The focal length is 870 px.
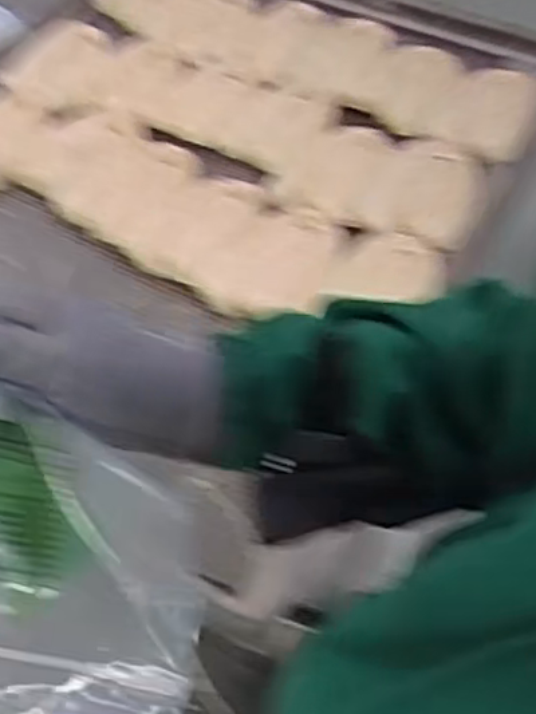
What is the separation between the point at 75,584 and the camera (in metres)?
0.375

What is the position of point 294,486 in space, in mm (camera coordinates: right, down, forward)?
(11, 59, 399)

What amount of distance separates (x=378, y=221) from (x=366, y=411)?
0.445 m

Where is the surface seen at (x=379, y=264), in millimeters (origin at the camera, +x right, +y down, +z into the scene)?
(98, -82, 788)

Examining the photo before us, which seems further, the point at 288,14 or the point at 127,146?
the point at 288,14

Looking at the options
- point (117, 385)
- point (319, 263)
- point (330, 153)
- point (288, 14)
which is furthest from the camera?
point (288, 14)

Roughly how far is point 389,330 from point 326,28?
664 millimetres

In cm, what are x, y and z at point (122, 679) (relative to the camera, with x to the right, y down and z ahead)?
(-6.2, 13.7, 36.3)

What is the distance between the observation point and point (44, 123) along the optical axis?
2.857ft

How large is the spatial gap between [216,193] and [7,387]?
1.512ft

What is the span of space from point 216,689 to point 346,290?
364 mm

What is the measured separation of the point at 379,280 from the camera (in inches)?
30.80

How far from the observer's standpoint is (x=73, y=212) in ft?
2.637

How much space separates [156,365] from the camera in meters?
0.391

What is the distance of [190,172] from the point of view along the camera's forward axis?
83.2 cm

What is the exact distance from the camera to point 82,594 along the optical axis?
14.73 inches

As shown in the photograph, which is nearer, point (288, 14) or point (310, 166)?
point (310, 166)

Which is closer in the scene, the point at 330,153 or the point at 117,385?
the point at 117,385

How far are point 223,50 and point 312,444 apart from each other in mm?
673

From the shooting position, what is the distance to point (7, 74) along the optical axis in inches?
35.69

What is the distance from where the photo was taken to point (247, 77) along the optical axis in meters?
0.942

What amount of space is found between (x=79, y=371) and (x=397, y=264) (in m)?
0.460

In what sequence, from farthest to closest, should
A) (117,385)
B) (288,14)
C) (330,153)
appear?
(288,14) → (330,153) → (117,385)
